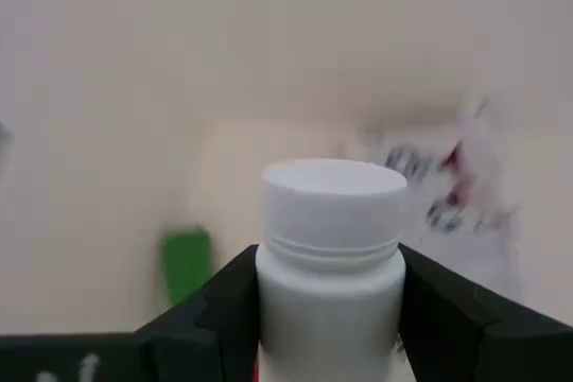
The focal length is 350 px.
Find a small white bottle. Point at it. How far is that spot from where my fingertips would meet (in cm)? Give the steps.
Where the fingertips would meet: at (320, 254), depth: about 11.0 cm
Small white bottle: at (330, 261), depth: about 7.6 cm
Ahead = object depth - fingertip depth = 7.6 - 11.0 = -3.4 cm
Right of the fingertips: about -0.1 cm
Down from the fingertips: about -0.4 cm
Total distance = sqrt(ahead^2 + right^2 + down^2) = sqrt((-3.4)^2 + (-0.1)^2 + (-0.4)^2) = 3.4 cm
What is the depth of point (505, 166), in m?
0.26
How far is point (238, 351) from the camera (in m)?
0.07
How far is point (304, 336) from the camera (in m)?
0.08
